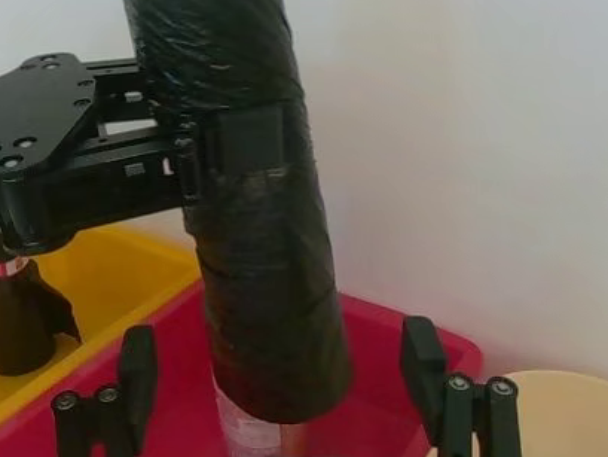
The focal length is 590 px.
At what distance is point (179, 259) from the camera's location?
413 millimetres

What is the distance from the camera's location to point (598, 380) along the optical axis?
0.952ft

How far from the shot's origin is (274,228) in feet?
0.56

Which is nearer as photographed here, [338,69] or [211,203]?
[211,203]

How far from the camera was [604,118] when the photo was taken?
253 millimetres

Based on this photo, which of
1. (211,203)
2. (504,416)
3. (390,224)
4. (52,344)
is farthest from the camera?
(52,344)

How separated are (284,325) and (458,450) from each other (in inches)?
2.66

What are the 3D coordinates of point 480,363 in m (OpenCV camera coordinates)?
(0.092, 0.071, 0.318)

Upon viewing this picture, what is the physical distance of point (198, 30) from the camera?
0.476ft

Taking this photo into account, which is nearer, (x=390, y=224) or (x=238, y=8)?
(x=238, y=8)

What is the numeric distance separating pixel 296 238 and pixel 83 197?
0.209 feet

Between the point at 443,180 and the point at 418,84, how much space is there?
5.1cm

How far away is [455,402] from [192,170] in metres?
0.09

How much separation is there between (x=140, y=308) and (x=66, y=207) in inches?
8.86

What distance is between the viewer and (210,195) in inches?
6.49

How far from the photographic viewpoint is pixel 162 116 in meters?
0.16

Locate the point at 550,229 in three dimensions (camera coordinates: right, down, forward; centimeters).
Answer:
(11.6, 0.0, 28.6)

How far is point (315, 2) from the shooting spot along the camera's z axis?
301 mm

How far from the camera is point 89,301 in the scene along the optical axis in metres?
0.47

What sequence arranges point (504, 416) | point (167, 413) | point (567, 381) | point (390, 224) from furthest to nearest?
point (167, 413) > point (390, 224) > point (567, 381) > point (504, 416)

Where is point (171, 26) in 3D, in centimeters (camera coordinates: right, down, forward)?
(-3.4, -5.2, 14.6)

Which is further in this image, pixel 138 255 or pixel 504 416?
pixel 138 255

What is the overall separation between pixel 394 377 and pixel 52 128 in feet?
0.86
